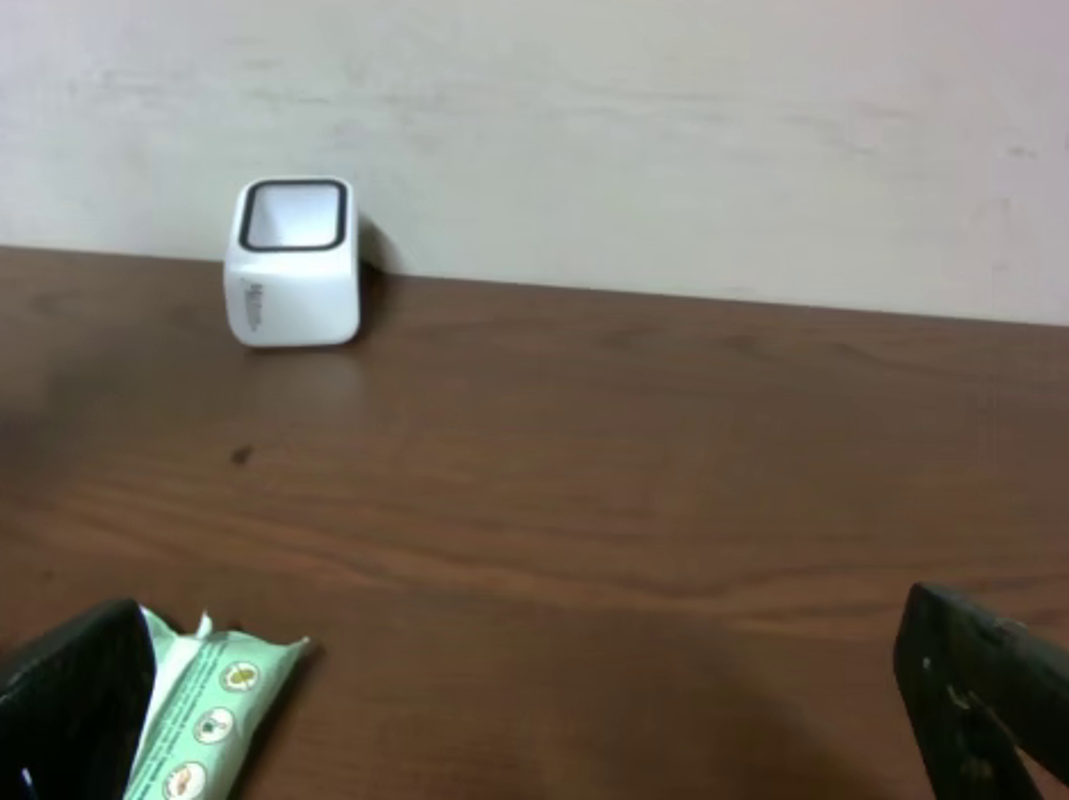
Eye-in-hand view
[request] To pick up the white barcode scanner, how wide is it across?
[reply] 9 centimetres
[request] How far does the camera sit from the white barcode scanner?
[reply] 49 centimetres
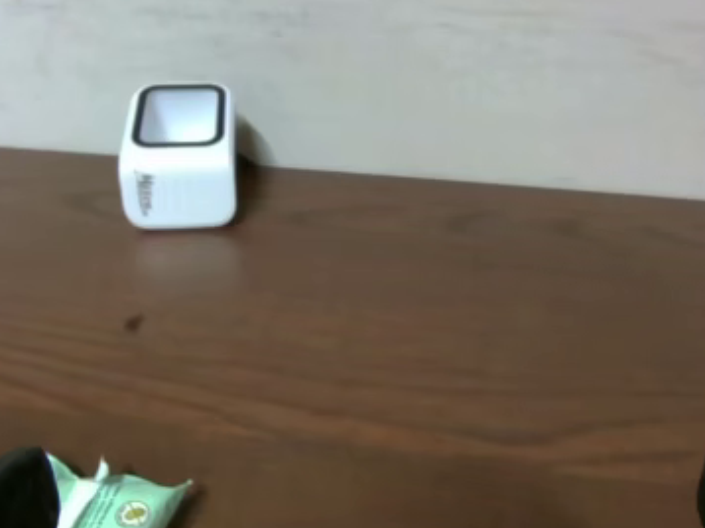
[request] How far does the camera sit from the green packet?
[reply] 26 centimetres
